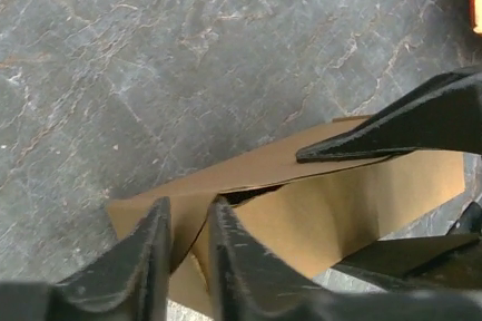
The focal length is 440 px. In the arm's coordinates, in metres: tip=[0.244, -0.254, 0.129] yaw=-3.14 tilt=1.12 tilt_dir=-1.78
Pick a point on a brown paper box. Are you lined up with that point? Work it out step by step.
Brown paper box: at (325, 210)
Going straight down, the gripper lands at: (113, 224)
Gap right in the image ≈ 0.074 m
Gap up in the image ≈ 0.003 m
Image right, in the arm's axes = (cos(yaw), sin(yaw)) = (cos(-3.14), sin(-3.14)) = (-1.000, -0.002)
Image up, in the arm's axes = (-sin(yaw), cos(yaw)) = (0.002, -1.000)
Move = gap right * image right + gap up * image up = 0.074 * (-1.000, -0.002) + 0.003 * (0.002, -1.000) = (-0.074, -0.003) m
New position = tip + move = (0.244, -0.254) + (-0.074, -0.003) = (0.170, -0.257) m
Length of the move = sqrt((-0.074)^2 + (-0.003)^2) = 0.074 m
Lined up (within 0.02 m)? 0.074 >= 0.02, so no
